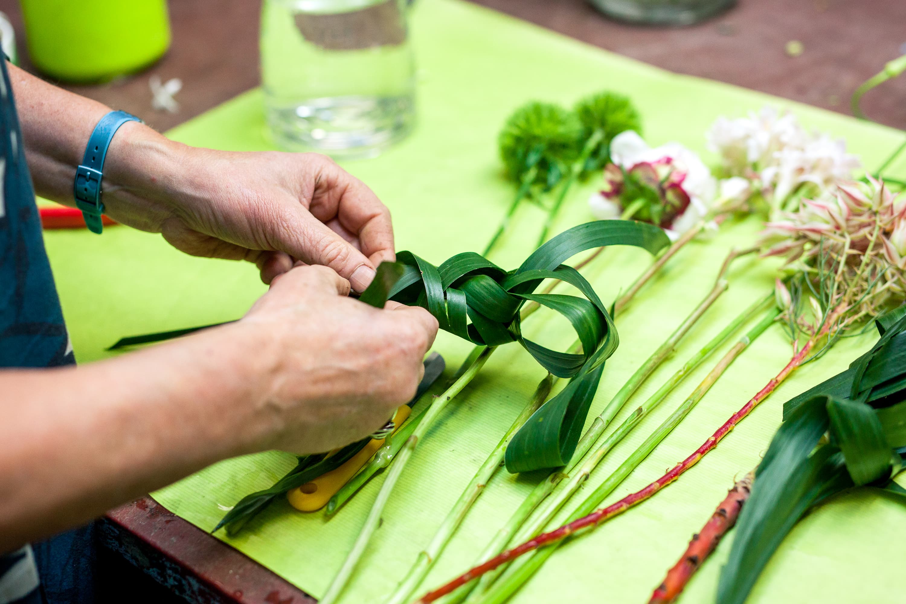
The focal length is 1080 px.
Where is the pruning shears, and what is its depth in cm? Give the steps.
Position in the image: (351, 466)
Edge pixels: (301, 510), (446, 365)
Size in the image = sqrt((446 - 301)^2 + (510 - 365)^2) = 205 px
True size ≈ 10.8 cm
Distance from the camera = focal length * true size / size in the image = 1080 * 10.8 / 205 = 56.9 cm
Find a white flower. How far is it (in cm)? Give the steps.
Position in the image: (780, 156)
Edge pixels: (708, 134), (851, 176)
Size in the image = sqrt((851 - 708)^2 + (176 - 134)^2) = 149 px
True size ≈ 10.4 cm
Distance from the camera = focal length * true size / size in the image = 1080 * 10.4 / 149 = 75.4 cm
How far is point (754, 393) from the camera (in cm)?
62.8
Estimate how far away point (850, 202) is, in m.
0.67
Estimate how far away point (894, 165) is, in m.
0.84
